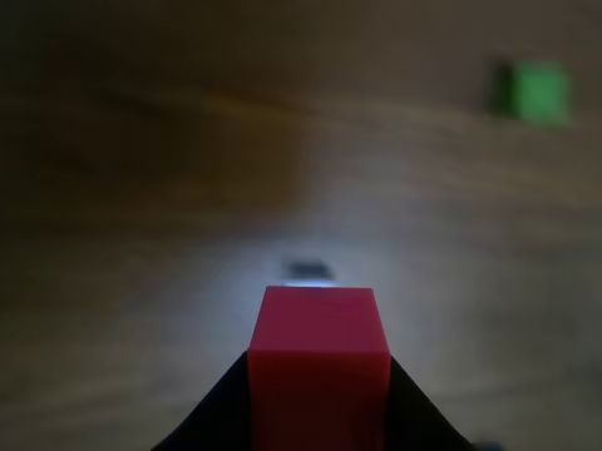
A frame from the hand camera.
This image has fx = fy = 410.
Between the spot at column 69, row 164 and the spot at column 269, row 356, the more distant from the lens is the spot at column 69, row 164.
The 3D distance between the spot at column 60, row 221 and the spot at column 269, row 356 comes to 194 millimetres.
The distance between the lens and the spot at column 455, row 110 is 234 millimetres.
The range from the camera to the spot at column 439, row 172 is 238 millimetres.
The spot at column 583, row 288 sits 258 millimetres from the camera.
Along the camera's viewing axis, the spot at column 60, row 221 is 221 millimetres out.
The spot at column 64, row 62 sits 211 millimetres from the camera.
